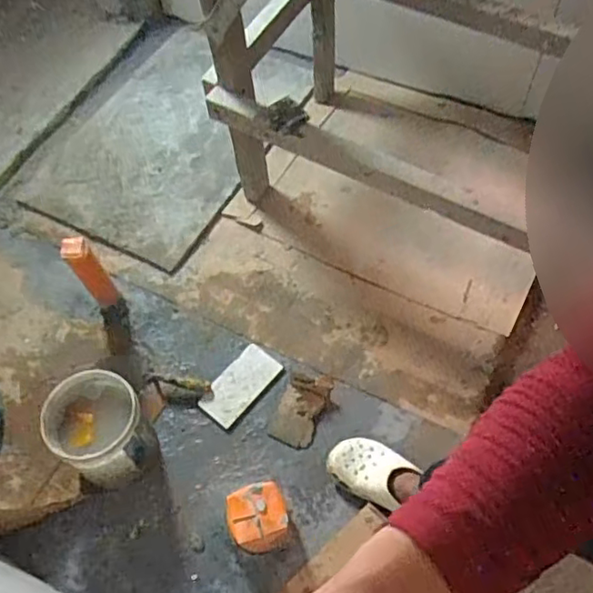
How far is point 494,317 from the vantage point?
1435 millimetres

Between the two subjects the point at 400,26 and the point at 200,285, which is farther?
the point at 400,26

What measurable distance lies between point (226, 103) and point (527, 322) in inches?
33.33

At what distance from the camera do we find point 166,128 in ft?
6.114

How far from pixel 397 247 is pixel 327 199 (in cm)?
23.2

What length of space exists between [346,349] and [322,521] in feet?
1.285

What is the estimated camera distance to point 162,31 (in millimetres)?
2183

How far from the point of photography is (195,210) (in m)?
1.668

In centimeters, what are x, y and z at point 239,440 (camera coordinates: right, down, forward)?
(-12.2, 31.1, 132.3)

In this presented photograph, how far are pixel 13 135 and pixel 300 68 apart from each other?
93.9cm

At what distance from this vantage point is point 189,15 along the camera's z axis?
2.382 m

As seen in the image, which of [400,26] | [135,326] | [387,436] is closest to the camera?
[387,436]

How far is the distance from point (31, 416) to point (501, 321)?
1093 mm

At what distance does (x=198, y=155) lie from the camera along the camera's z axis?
179.9 cm

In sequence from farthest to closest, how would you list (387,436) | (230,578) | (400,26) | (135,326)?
(400,26) → (135,326) → (387,436) → (230,578)

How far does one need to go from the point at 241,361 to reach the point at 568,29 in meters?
1.095

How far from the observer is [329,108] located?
6.030ft

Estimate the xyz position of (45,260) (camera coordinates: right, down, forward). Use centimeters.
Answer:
(-65.2, -9.3, 159.1)

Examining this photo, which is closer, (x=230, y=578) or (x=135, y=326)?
(x=230, y=578)

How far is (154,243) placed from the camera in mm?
1603

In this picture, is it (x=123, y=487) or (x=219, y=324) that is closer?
(x=123, y=487)

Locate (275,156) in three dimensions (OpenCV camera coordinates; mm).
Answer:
(-58, -380, 1673)

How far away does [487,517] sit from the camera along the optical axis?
327mm
